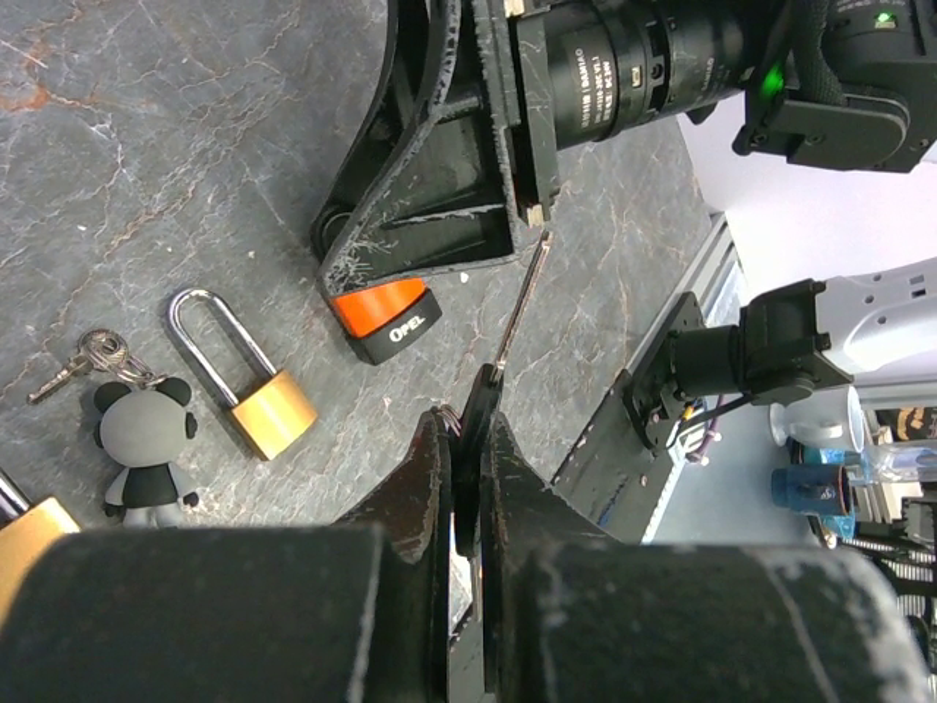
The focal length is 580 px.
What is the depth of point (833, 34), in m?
0.22
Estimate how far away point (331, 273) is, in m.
0.22
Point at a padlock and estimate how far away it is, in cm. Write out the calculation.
Location: (274, 416)
Edge pixels: (182, 292), (293, 441)
Span in pixels = √((293 - 182)² + (441 - 292)²) = 186 px
Real span ≈ 7.3 cm
Depth = focal length · real span / span in pixels = 580 · 7.3 / 186 = 22.8 cm
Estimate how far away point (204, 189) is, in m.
0.24
